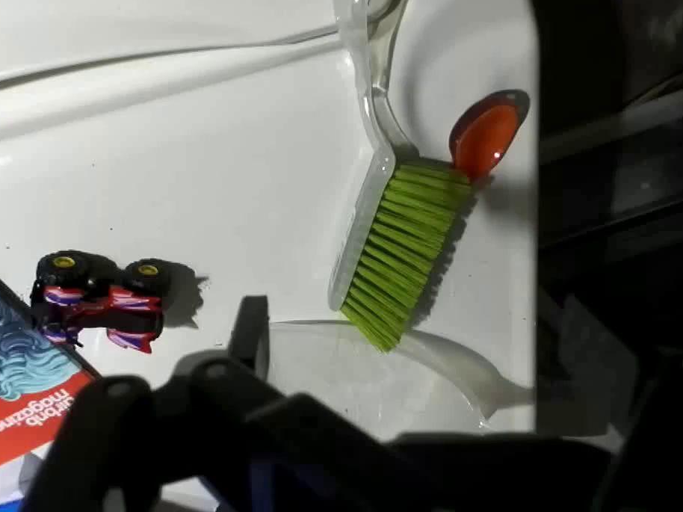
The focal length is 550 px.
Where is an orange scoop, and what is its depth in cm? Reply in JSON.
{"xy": [487, 138], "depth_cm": 37.0}
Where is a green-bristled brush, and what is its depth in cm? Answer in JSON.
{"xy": [405, 250], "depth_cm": 36.0}
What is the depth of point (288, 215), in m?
0.38
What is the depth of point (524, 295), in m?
0.45
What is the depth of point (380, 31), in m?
0.34
